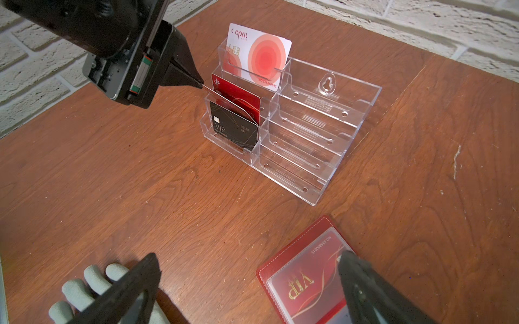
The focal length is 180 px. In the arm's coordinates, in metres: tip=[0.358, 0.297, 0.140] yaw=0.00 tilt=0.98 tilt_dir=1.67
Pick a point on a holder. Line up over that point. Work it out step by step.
Holder: pixel (280, 254)
Where the gripper would land: (262, 263)
Gap right in the picture ≈ 0.020 m
Gap up in the picture ≈ 0.008 m
Picture right, in the arm's axes = (cos(yaw), sin(yaw)) = (cos(0.00), sin(0.00)) = (1.000, 0.000)
Picture up, in the arm's axes = (-sin(yaw), cos(yaw)) = (0.000, 1.000)
Move = gap right × picture right + gap up × picture up = 0.020 × (1.000, 0.000) + 0.008 × (0.000, 1.000) = (0.020, 0.008) m
Target = tip + move = (0.358, 0.297) + (0.020, 0.008) = (0.378, 0.305) m
Length of the move = √(0.020² + 0.008²) = 0.022 m
Lined up to begin with (within 0.02 m)? 0.022 ≥ 0.02, so no
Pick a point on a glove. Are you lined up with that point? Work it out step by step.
Glove: pixel (92, 280)
Where the gripper would land: (262, 263)
Gap right in the picture ≈ -0.192 m
Gap up in the picture ≈ -0.015 m
Picture right, in the arm's axes = (cos(yaw), sin(yaw)) = (cos(0.00), sin(0.00)) = (1.000, 0.000)
Picture up, in the arm's axes = (-sin(yaw), cos(yaw)) = (0.000, 1.000)
Move = gap right × picture right + gap up × picture up = -0.192 × (1.000, 0.000) + (-0.015) × (0.000, 1.000) = (-0.192, -0.015) m
Target = tip + move = (0.358, 0.297) + (-0.192, -0.015) = (0.166, 0.282) m
Length of the move = √((-0.192)² + (-0.015)²) = 0.193 m
Lined up (within 0.02 m)? 0.193 ≥ 0.02, so no
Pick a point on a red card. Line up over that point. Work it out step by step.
Red card: pixel (238, 95)
Where the gripper would land: (262, 263)
Gap right in the picture ≈ -0.022 m
Gap up in the picture ≈ 0.191 m
Picture right, in the arm's axes = (cos(yaw), sin(yaw)) = (cos(0.00), sin(0.00)) = (1.000, 0.000)
Picture up, in the arm's axes = (-sin(yaw), cos(yaw)) = (0.000, 1.000)
Move = gap right × picture right + gap up × picture up = -0.022 × (1.000, 0.000) + 0.191 × (0.000, 1.000) = (-0.022, 0.191) m
Target = tip + move = (0.358, 0.297) + (-0.022, 0.191) = (0.336, 0.488) m
Length of the move = √((-0.022)² + 0.191²) = 0.192 m
Lined up to begin with (within 0.02 m)? 0.192 ≥ 0.02, so no
